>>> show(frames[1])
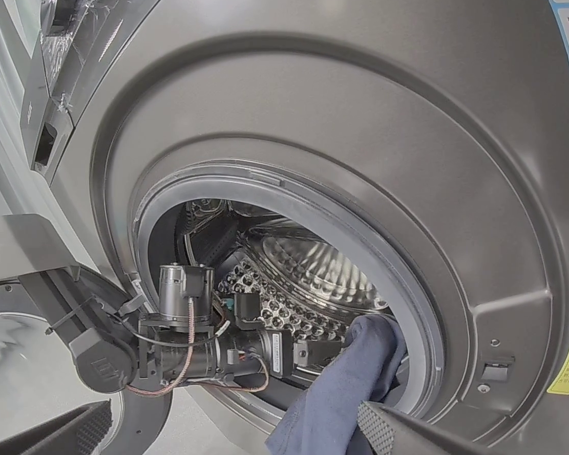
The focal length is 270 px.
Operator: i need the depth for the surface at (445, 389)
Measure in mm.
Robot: 153 mm.
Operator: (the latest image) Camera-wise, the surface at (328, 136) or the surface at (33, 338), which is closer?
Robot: The surface at (328, 136).
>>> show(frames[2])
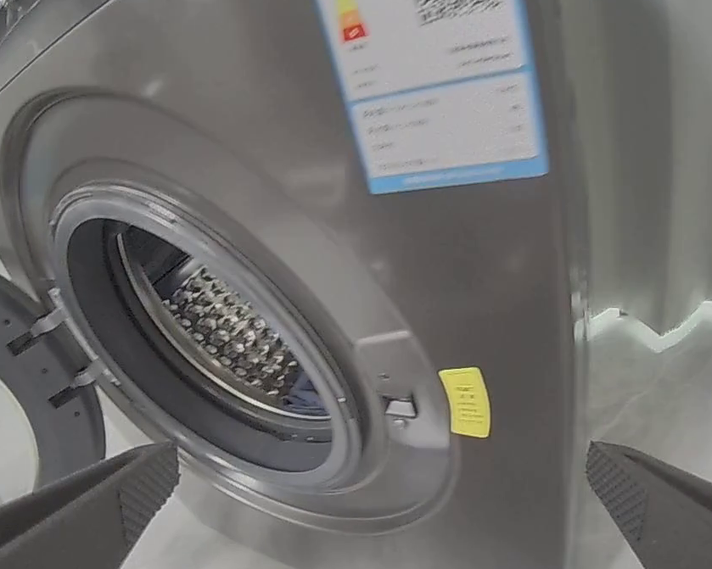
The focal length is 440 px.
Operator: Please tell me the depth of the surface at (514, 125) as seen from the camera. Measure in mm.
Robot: 132 mm.
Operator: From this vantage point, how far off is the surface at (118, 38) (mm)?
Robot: 174 mm.
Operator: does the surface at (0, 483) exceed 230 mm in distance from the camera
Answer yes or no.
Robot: Yes.
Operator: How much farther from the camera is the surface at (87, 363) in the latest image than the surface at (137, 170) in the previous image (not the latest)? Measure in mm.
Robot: 263 mm.
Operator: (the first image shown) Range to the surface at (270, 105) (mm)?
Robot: 130 mm.
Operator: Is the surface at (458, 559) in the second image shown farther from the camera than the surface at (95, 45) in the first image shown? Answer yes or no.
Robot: Yes.
